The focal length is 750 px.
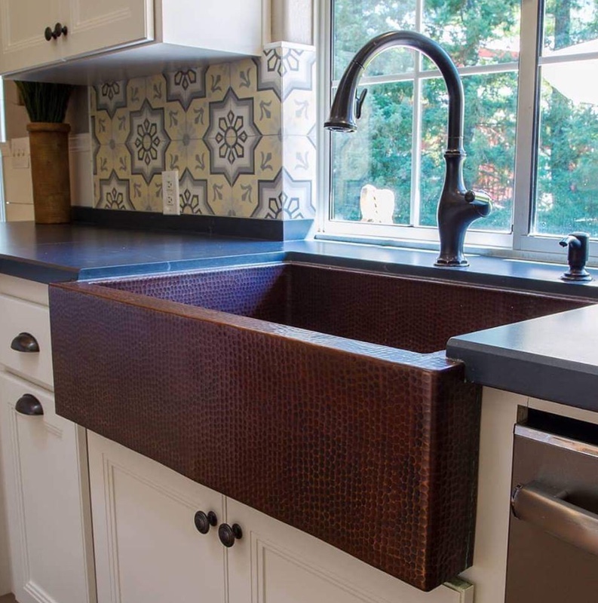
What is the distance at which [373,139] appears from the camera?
1.76 meters

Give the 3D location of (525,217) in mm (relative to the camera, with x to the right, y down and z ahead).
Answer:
(439, -163, 1447)

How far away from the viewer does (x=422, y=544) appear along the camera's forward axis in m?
0.67

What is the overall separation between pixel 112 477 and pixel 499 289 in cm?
70

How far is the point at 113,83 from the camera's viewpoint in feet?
7.61

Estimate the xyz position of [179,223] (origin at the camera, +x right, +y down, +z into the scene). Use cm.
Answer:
(-34, -22, 211)

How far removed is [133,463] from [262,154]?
0.92 metres

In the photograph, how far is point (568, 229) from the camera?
55.1 inches

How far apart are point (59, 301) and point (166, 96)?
1097 millimetres

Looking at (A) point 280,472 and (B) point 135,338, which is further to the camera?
(B) point 135,338

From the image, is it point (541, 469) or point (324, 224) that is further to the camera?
point (324, 224)

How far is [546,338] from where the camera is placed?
0.71 metres

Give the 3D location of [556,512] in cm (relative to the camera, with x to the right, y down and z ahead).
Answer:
(21, 17, 60)

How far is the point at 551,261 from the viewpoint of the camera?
1.39 m

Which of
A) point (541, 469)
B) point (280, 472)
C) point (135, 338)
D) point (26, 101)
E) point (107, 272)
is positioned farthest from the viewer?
point (26, 101)

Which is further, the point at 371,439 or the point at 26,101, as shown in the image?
the point at 26,101

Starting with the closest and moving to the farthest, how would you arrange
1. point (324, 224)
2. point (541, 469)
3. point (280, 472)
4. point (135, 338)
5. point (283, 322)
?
1. point (541, 469)
2. point (280, 472)
3. point (135, 338)
4. point (283, 322)
5. point (324, 224)

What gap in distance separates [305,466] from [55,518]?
33.8 inches

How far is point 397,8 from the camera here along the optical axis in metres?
1.68

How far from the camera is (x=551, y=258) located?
139 centimetres

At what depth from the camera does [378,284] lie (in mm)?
1392

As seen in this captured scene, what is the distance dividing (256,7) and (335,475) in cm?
133

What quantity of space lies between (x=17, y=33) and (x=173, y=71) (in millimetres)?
459
